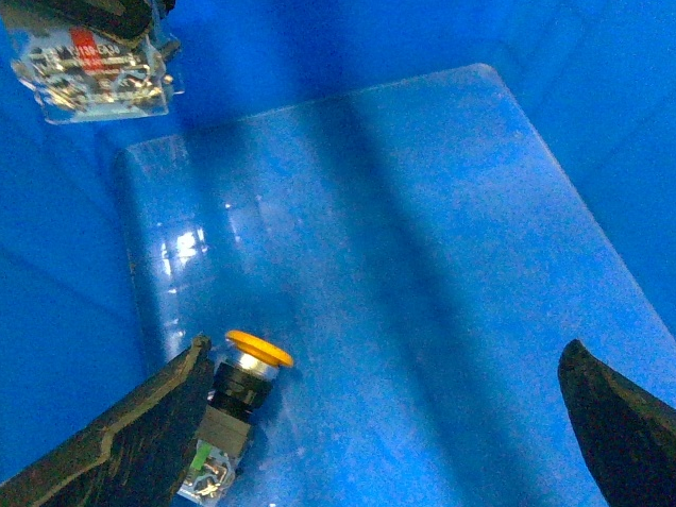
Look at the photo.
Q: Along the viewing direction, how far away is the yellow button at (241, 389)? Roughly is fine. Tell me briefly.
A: 213 millimeters.
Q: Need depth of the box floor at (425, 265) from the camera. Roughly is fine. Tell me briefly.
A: I'd estimate 278 millimeters.
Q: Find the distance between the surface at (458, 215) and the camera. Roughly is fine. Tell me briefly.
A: 294 millimeters, roughly.
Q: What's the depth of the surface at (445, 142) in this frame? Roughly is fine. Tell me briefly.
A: 318 millimeters from the camera.
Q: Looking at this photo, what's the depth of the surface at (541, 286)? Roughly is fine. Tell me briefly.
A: Close to 272 millimeters.
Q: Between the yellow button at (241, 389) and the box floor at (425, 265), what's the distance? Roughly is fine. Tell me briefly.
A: 138 millimeters or so.
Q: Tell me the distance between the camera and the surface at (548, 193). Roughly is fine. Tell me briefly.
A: 300 millimeters, roughly.
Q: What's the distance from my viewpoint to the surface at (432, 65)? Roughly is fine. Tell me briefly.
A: Close to 336 millimeters.
